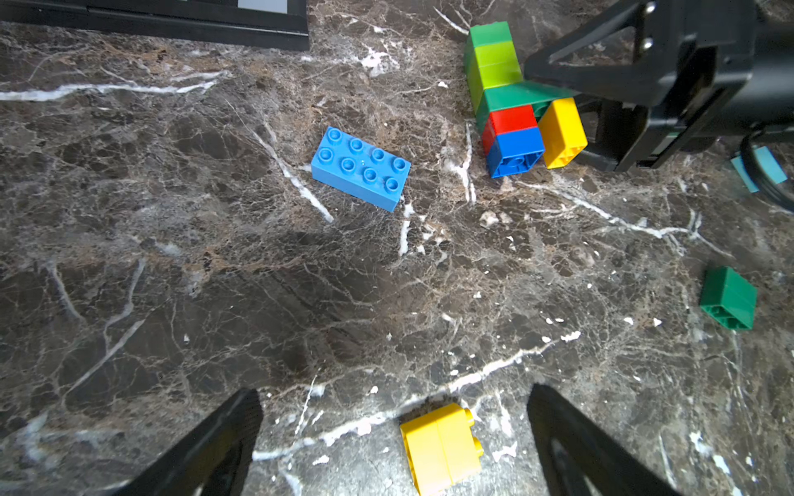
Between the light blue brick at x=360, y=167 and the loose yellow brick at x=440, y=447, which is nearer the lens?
Going with the loose yellow brick.
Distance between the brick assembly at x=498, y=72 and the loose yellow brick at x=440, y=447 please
Estimated: 25.5 centimeters.
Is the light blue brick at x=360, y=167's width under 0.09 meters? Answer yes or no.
yes
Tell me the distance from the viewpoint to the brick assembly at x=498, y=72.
22.6 centimeters from the camera.
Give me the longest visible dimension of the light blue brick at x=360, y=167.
It comes to about 6.2 centimeters.
